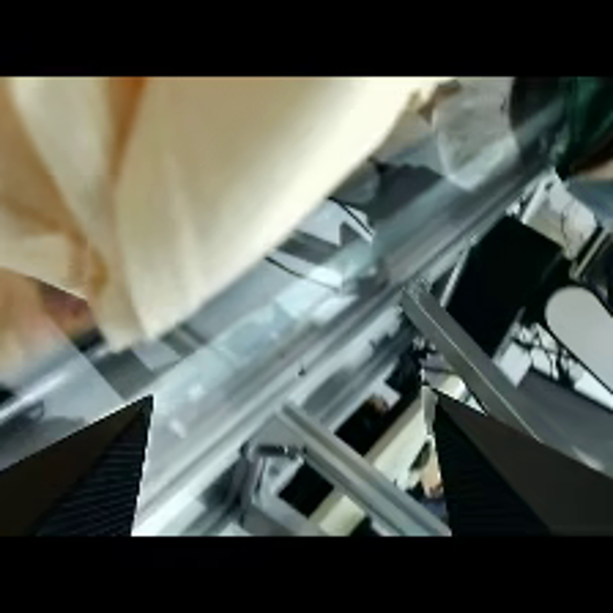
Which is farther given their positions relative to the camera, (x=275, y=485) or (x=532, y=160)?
(x=532, y=160)

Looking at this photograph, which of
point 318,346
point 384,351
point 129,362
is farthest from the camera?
point 384,351

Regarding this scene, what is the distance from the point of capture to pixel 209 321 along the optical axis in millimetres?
354

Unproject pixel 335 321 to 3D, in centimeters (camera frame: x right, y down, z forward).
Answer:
(3.8, 0.4, 50.3)

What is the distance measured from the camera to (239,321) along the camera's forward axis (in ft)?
1.23

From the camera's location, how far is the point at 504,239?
2.217 feet

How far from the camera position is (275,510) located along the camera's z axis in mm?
507

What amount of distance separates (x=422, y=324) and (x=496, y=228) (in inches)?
7.84

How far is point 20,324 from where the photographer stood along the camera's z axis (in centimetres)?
23.8

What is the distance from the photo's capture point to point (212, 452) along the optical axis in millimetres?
414

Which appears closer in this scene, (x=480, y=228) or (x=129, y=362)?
(x=129, y=362)

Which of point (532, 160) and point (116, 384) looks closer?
point (116, 384)

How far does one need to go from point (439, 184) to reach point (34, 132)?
1.286 ft

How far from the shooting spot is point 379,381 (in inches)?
26.56

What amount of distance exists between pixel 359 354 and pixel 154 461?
292 mm

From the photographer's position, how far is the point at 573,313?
0.62 metres

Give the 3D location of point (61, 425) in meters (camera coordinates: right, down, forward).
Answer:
(-0.102, 0.050, 0.299)

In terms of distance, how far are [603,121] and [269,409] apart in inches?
20.75

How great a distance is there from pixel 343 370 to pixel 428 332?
0.10 meters

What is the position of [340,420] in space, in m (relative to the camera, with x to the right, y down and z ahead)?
(0.053, 0.099, 0.630)

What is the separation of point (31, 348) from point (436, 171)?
36.7 centimetres

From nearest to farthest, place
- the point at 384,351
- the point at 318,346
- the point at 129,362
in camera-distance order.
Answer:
the point at 129,362, the point at 318,346, the point at 384,351

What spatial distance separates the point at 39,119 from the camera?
186 mm
